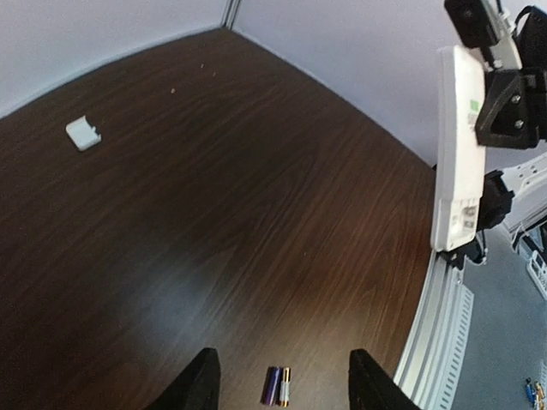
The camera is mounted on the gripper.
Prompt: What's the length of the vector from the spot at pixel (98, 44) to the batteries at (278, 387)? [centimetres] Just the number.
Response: 64.8

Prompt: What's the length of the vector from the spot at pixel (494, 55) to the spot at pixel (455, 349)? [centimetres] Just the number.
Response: 41.7

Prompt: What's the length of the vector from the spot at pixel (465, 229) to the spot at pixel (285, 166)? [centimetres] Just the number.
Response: 31.2

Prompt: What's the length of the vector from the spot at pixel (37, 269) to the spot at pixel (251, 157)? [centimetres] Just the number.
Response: 33.2

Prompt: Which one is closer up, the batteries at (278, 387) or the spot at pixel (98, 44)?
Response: batteries at (278, 387)

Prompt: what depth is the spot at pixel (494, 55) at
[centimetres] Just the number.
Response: 17.4

